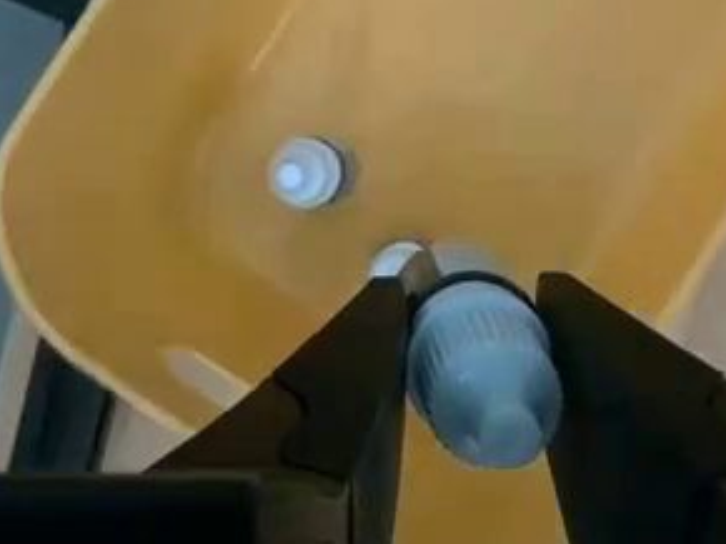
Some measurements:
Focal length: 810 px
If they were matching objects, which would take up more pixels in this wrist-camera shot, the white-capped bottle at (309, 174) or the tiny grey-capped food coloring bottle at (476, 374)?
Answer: the tiny grey-capped food coloring bottle
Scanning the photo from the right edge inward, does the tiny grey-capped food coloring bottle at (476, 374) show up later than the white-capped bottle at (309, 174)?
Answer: no
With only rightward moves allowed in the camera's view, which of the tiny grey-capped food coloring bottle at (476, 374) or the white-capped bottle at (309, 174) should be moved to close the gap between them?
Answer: the white-capped bottle
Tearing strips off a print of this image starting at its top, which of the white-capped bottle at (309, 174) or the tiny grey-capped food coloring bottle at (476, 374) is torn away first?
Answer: the white-capped bottle
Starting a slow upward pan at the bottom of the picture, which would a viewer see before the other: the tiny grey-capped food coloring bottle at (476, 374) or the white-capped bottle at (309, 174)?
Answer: the tiny grey-capped food coloring bottle
